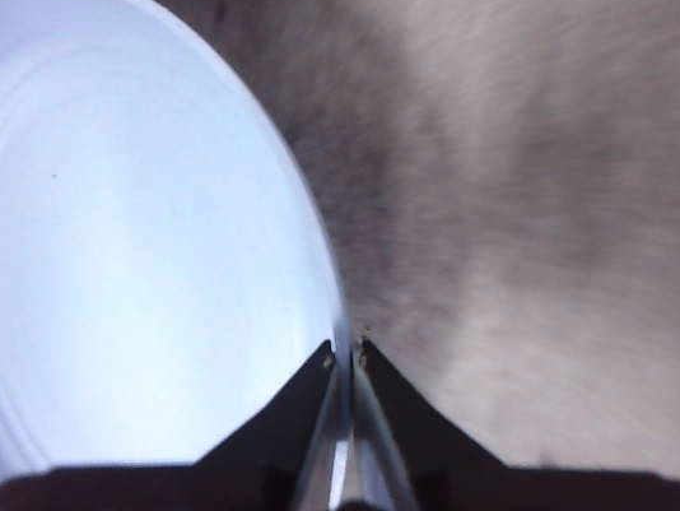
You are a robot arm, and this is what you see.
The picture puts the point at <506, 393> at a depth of 165 millimetres.
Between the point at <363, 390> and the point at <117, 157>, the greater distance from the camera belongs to the point at <117, 157>.
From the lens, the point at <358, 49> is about 166 millimetres away.
